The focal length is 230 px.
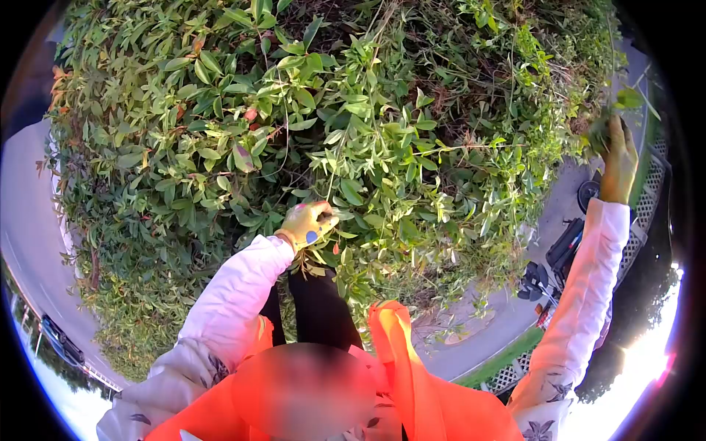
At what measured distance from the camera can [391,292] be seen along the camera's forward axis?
1.149 m

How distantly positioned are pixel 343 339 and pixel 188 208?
45.9 centimetres

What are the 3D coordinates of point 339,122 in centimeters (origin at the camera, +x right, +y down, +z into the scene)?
(-0.6, -19.4, 44.5)

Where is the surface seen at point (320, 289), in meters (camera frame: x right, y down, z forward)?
(-0.051, 0.172, 0.507)

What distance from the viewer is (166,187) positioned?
354 millimetres

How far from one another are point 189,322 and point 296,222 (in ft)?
0.842

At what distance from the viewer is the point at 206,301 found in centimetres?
27.1

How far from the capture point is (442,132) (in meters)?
0.787

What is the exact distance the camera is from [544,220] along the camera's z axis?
1274mm

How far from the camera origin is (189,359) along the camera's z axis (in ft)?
0.571

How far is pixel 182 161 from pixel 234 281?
0.778ft

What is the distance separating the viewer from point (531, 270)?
1.353 meters

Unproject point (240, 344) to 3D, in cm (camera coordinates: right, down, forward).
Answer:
(-15.0, 18.8, 26.6)

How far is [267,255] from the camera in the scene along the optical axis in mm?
360

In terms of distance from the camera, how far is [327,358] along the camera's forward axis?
0.254m
